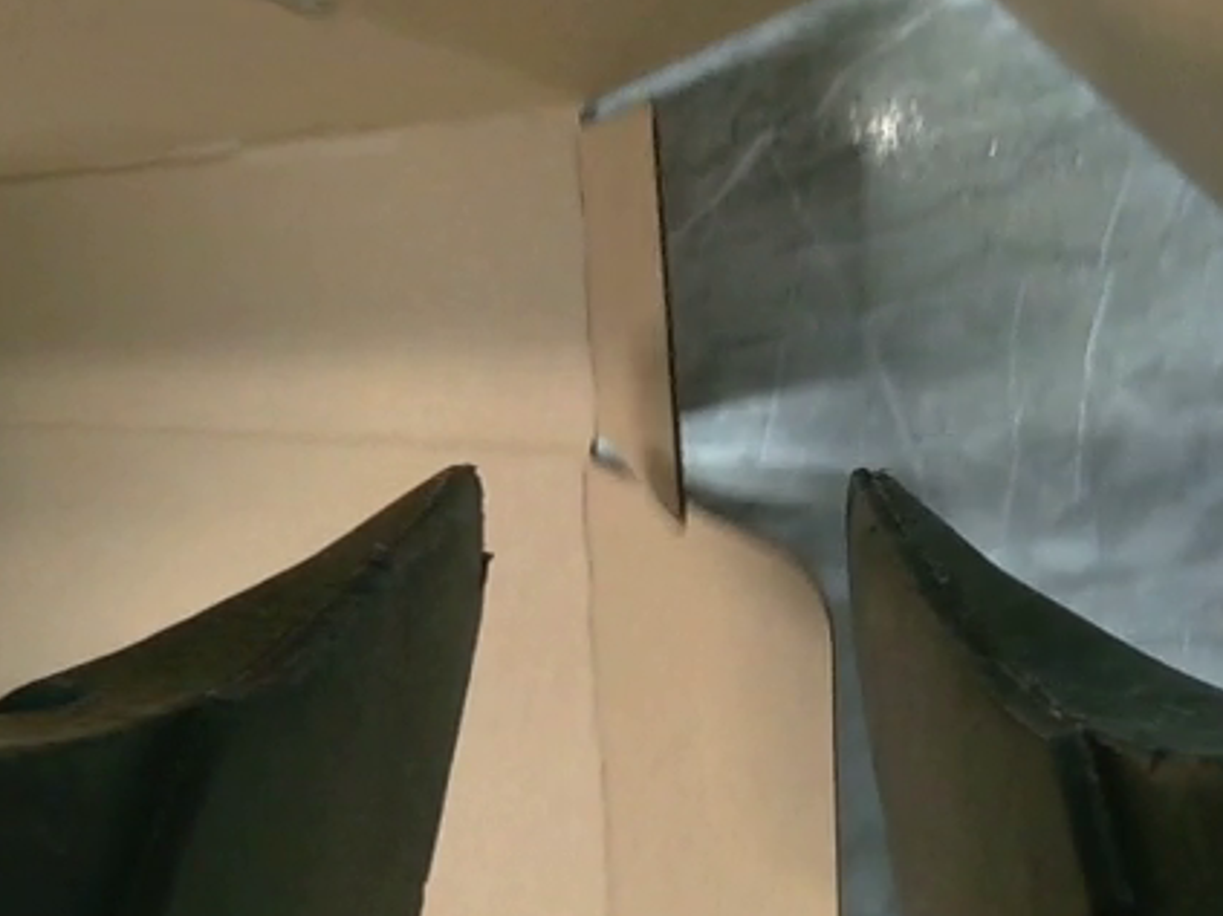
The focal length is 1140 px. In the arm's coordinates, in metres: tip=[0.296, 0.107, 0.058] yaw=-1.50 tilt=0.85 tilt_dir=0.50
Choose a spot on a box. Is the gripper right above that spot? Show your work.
Box: at (195, 4)
Going straight down, the gripper lands at: (791, 436)
Offset right in the picture ~ -0.055 m
Offset up in the picture ~ 0.063 m
Picture right, in the arm's axes = (cos(yaw), sin(yaw)) = (cos(-1.50), sin(-1.50)) = (0.071, -0.997)
Picture up, in the arm's axes = (-sin(yaw), cos(yaw)) = (0.997, 0.071)
Move = offset right * picture right + offset up * picture up = -0.055 * (0.071, -0.997) + 0.063 * (0.997, 0.071) = (0.059, 0.059) m
Target = tip + move = (0.296, 0.107) + (0.059, 0.059) = (0.355, 0.166) m
Distance to move = sqrt(0.059**2 + 0.059**2) = 0.083 m
Lined up (within 0.02 m)? 0.083 >= 0.02, so no
